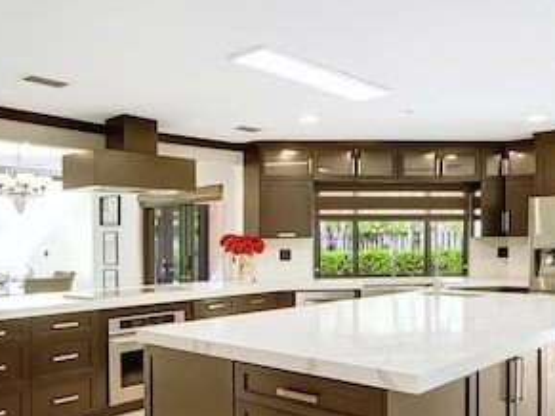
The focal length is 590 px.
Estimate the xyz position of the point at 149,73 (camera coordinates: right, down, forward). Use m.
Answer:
(-0.79, -0.84, 3.96)

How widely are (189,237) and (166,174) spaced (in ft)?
12.9

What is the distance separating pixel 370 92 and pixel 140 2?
1.94 metres

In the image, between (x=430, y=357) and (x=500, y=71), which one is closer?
(x=430, y=357)

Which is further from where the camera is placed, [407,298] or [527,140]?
[527,140]

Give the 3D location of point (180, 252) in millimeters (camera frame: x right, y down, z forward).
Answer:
(-1423, 701, 9094)

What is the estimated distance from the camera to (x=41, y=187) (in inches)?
342

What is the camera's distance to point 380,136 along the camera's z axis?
6.15 metres

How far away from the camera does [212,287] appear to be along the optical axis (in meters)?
5.55

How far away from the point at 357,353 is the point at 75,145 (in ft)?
13.4

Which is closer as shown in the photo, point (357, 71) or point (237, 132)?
point (357, 71)

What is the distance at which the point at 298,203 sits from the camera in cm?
637

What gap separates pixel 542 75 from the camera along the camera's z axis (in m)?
3.72

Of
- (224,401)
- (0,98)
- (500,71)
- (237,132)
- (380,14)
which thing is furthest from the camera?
(237,132)

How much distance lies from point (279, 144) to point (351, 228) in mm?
1225

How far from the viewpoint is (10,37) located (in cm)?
332

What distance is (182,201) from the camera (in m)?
8.84

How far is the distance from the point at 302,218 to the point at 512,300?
116 inches

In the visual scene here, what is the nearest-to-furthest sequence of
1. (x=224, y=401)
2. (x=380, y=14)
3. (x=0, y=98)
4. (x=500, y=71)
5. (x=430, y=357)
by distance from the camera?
(x=430, y=357) < (x=224, y=401) < (x=380, y=14) < (x=500, y=71) < (x=0, y=98)

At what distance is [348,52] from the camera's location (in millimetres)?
3415

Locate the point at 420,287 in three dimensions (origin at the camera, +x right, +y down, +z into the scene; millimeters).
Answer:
(1583, 874, 6305)

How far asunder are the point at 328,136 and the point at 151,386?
3.97m

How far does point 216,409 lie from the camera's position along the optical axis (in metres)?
2.43
